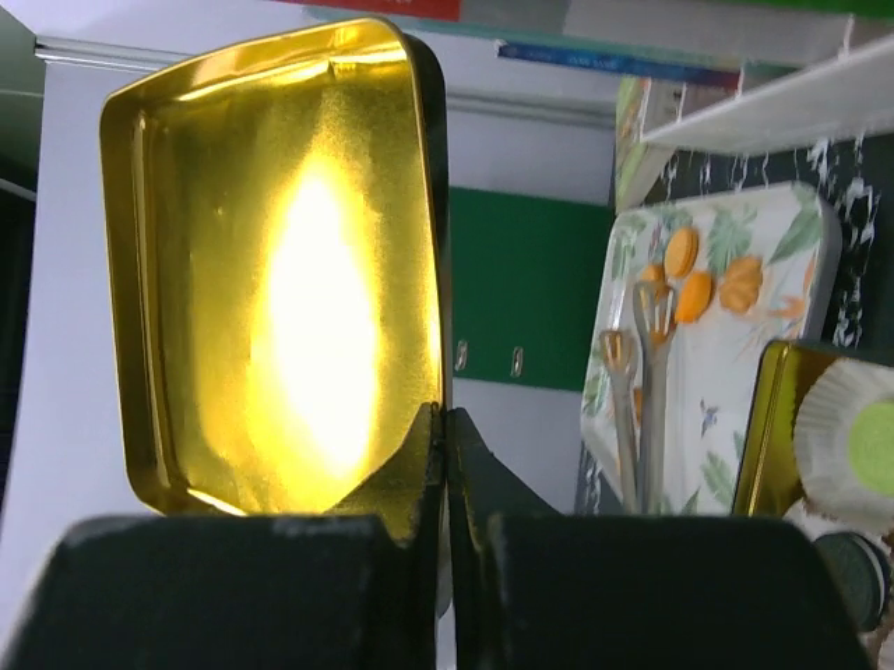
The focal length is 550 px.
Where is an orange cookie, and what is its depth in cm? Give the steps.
Location: (680, 251)
Endpoints: (675, 277), (687, 227)
Size in pixels = sqrt((687 - 675)^2 + (277 - 227)^2) = 51 px
Actual size: about 4.7 cm
Distance = focal length * actual size / size in pixels = 550 * 4.7 / 51 = 50.7 cm
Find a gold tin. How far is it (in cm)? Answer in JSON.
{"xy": [274, 166], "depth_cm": 19.5}
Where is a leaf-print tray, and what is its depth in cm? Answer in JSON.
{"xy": [780, 224], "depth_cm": 37.2}
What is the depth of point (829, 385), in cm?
28.1
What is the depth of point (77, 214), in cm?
83.7
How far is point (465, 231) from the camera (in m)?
0.801
